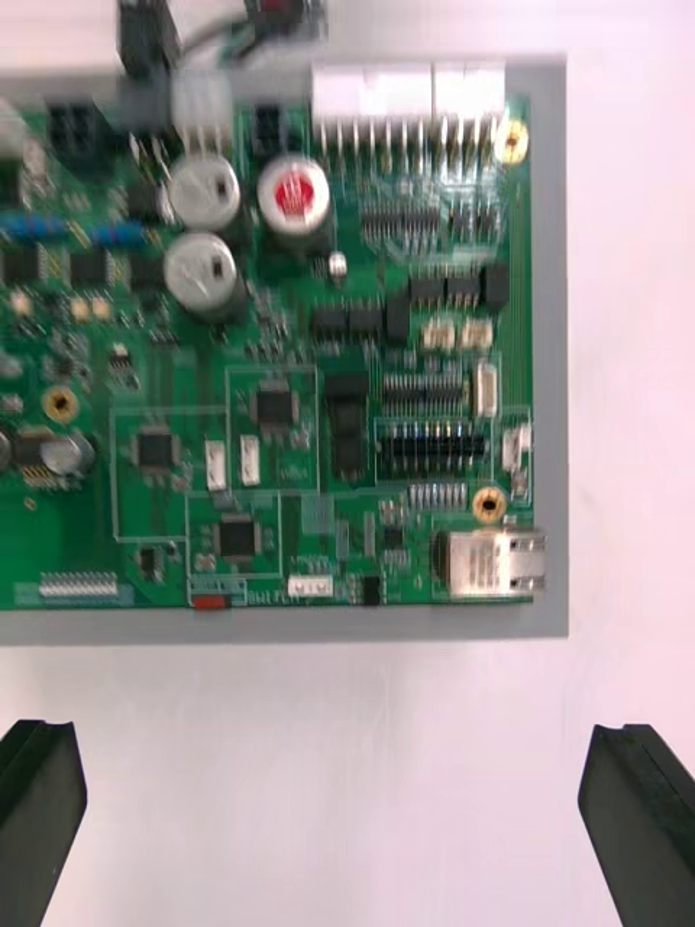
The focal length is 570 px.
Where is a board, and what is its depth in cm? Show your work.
Location: (380, 403)
Endpoints: (260, 114), (273, 604)
Size in pixels = sqrt((273 - 260)^2 + (604 - 114)^2) = 490 px
Real size ≈ 13.3 cm
Distance = focal length * real size / size in pixels = 570 * 13.3 / 490 = 15.5 cm
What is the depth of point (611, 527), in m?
0.302
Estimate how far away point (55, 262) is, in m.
0.158
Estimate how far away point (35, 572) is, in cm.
16.1
